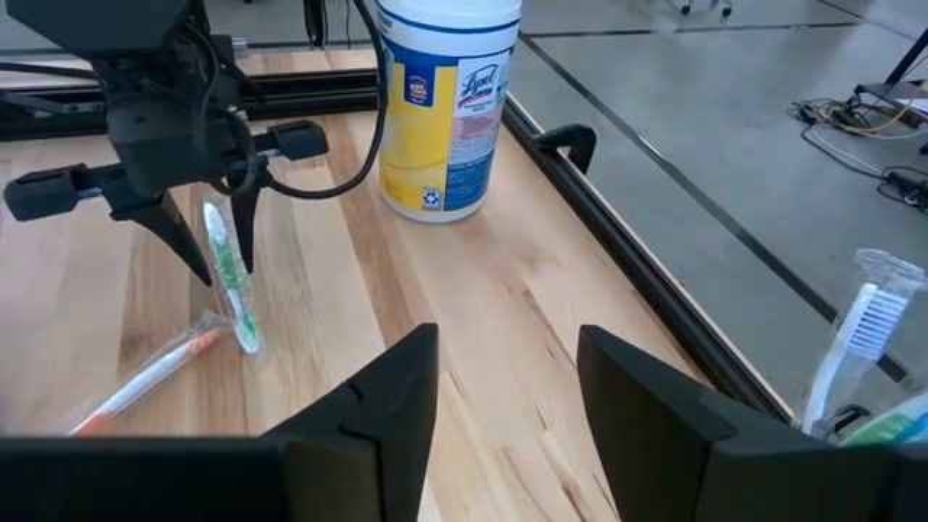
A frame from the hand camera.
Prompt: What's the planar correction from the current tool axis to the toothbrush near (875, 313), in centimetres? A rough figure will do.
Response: 16 centimetres to the right, 3 centimetres down

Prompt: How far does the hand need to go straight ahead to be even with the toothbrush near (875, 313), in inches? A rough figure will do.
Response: 3 inches

